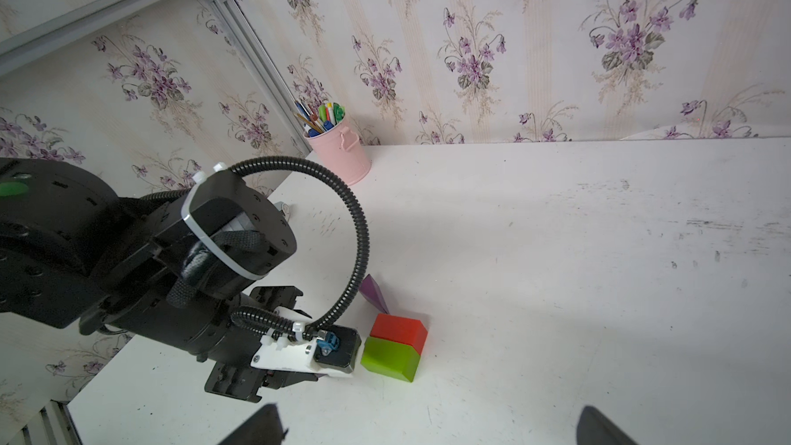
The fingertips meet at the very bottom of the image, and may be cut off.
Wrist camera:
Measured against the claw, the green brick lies left.
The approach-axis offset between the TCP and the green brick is 7 inches.
